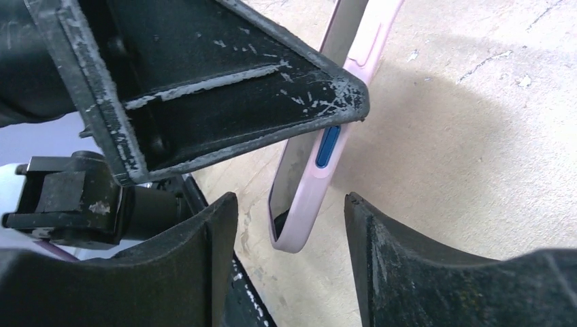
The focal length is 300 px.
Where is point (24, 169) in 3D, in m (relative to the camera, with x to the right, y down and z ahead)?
(-0.242, 0.001, 0.262)

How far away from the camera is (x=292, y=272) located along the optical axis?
23.5cm

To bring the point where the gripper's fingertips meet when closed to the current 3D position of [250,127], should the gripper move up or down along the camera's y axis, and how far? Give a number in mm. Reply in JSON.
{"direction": "up", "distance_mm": 29}

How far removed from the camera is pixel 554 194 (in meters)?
0.137

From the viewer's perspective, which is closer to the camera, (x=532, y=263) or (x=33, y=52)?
(x=532, y=263)

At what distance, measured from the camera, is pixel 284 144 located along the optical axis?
0.903ft

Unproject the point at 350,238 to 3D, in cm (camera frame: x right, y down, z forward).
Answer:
(2.5, 3.1, 13.2)

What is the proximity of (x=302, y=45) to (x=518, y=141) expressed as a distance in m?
0.129

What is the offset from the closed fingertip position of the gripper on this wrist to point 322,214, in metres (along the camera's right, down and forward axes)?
(0.023, 0.021, 0.078)

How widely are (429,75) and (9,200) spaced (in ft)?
1.139

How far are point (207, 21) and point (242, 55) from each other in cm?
1.4

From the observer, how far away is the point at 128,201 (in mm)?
307

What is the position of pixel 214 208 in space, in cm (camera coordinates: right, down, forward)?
(-3.2, 1.6, 11.8)

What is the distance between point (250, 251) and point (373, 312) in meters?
0.194

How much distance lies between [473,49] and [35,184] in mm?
360

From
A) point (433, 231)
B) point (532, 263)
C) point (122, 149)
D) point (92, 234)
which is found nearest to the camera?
point (532, 263)

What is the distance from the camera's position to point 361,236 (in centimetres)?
11.1

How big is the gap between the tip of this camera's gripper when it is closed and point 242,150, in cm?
5.7

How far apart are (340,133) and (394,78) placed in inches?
4.79

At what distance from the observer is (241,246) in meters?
0.286

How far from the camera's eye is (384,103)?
21.2cm

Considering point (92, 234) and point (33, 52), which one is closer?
point (33, 52)

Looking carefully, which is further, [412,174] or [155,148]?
[412,174]

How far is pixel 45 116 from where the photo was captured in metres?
0.123

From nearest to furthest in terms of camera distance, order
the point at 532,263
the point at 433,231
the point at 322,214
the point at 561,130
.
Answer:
the point at 532,263 < the point at 561,130 < the point at 433,231 < the point at 322,214

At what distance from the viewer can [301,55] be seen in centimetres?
9.6

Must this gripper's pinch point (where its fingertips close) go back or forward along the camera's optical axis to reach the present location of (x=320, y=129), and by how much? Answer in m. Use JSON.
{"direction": "back", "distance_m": 0.044}
